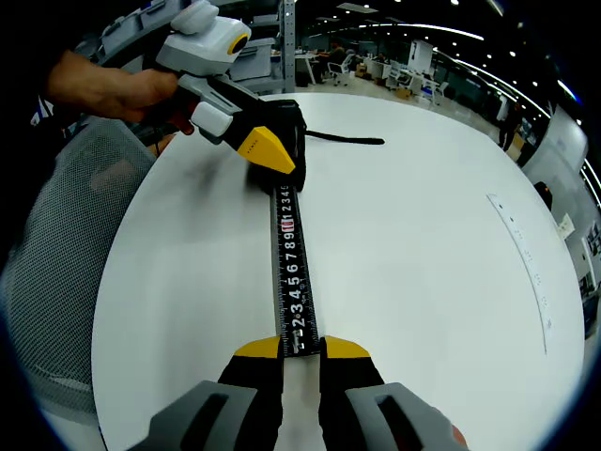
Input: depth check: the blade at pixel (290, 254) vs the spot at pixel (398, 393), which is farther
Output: Probably the blade at pixel (290, 254).
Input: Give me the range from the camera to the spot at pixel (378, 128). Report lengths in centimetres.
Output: Roughly 32.2 cm from the viewpoint.
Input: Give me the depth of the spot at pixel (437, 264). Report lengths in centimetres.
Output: Around 16.3 cm.
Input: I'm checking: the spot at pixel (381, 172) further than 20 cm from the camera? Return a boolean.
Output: True
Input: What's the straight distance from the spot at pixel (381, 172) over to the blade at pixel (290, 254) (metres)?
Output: Approximately 0.173 m.
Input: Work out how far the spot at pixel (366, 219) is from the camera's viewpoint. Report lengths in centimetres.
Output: It's 19.0 cm away.
